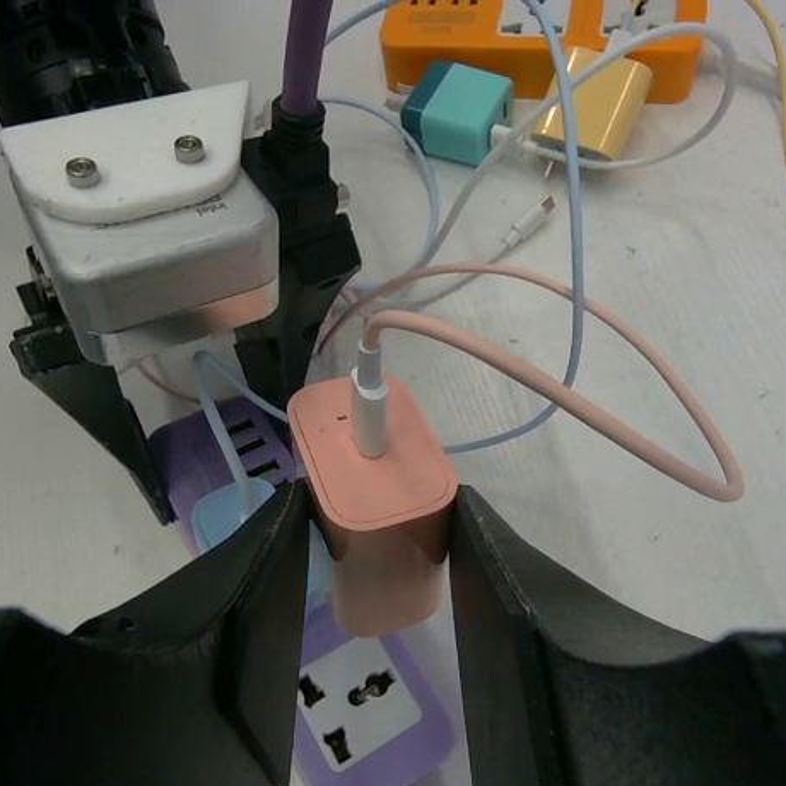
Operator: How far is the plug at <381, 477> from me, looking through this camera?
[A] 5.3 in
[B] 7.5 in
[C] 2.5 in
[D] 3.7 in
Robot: A
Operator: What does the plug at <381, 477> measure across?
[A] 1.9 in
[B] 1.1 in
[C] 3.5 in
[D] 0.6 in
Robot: B
